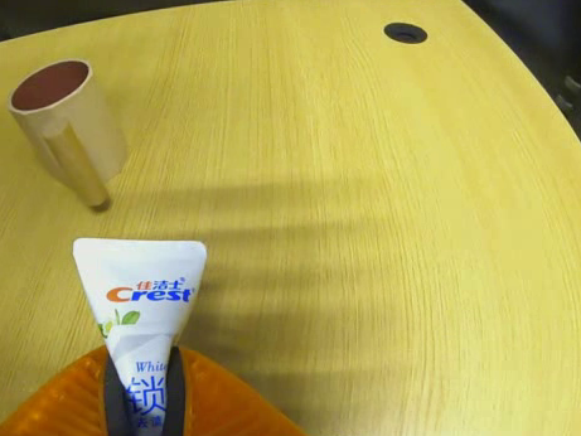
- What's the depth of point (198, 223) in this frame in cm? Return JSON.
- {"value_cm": 29.9}
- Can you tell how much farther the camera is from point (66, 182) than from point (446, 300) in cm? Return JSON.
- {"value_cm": 6.0}
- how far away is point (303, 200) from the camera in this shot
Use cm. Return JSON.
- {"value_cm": 30.9}
